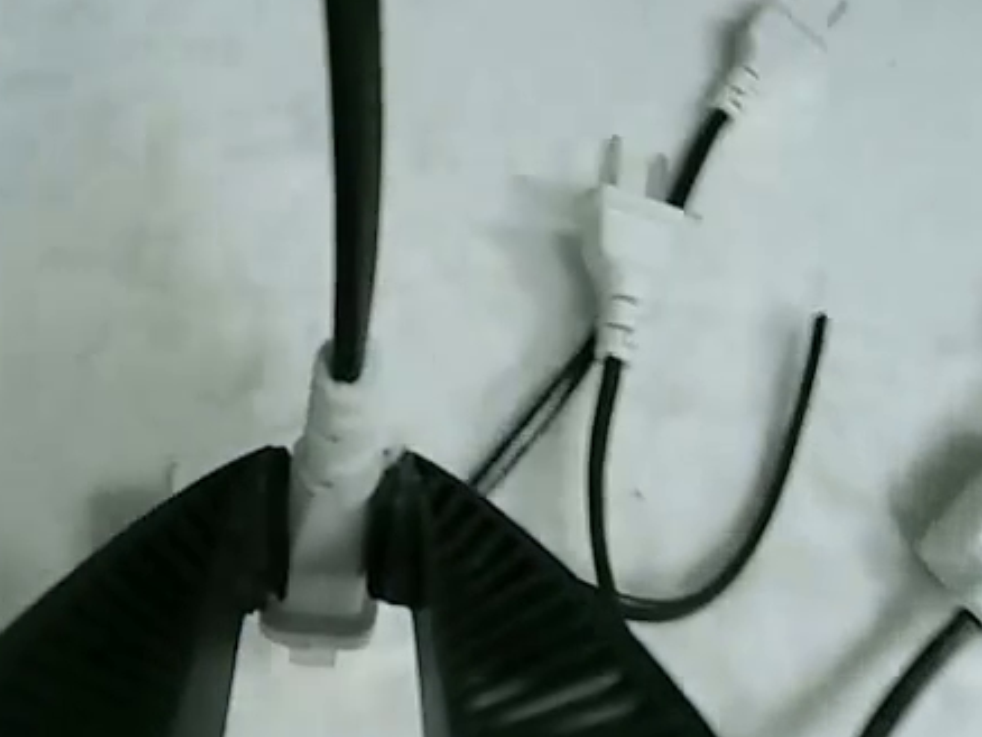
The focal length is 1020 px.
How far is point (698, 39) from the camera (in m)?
0.289
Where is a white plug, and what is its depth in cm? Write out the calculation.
Pixel: (788, 34)
Opposite edges: (742, 27), (804, 71)
Apparent size = √((804 − 742)² + (71 − 27)²) = 76 px
Real size ≈ 2.1 cm
Distance from the camera = focal length × real size / apparent size = 1020 × 2.1 / 76 = 28.2 cm
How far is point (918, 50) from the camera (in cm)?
29.9
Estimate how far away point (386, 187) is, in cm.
24.6
